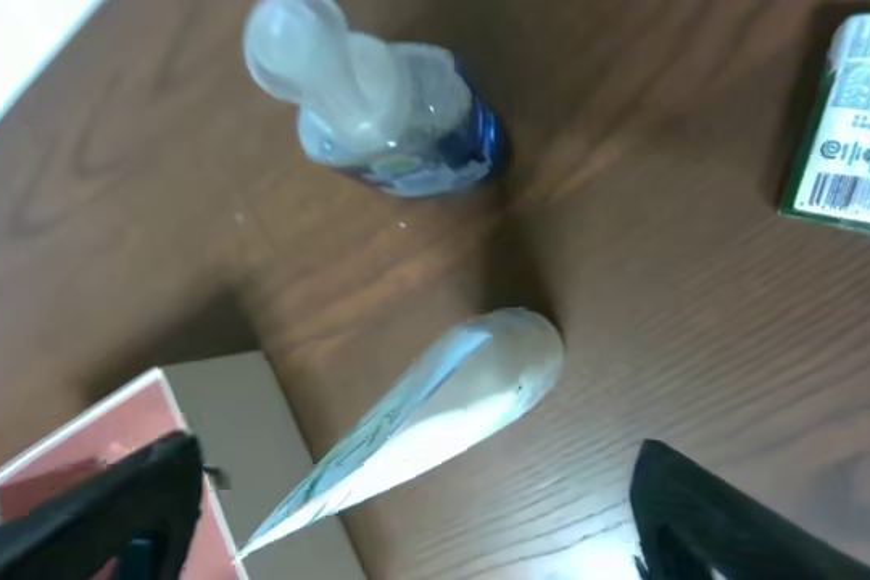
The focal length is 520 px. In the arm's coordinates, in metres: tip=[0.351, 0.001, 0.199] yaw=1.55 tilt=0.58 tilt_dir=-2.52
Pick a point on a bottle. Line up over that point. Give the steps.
Bottle: at (376, 103)
Where the gripper would land: (548, 360)
Error right in the picture ≈ -0.046 m
Error up in the picture ≈ 0.104 m
Picture right, in the arm's axes = (cos(yaw), sin(yaw)) = (cos(1.55), sin(1.55)) = (0.021, 1.000)
Picture up, in the arm's axes = (-sin(yaw), cos(yaw)) = (-1.000, 0.021)
Move = error right * picture right + error up * picture up = -0.046 * (0.021, 1.000) + 0.104 * (-1.000, 0.021) = (-0.105, -0.044) m
Goal = tip + move = (0.351, 0.001) + (-0.105, -0.044) = (0.246, -0.043) m
Length of the move = sqrt((-0.105)^2 + (-0.044)^2) = 0.114 m
Already lined up (within 0.02 m)? 0.114 >= 0.02, so no
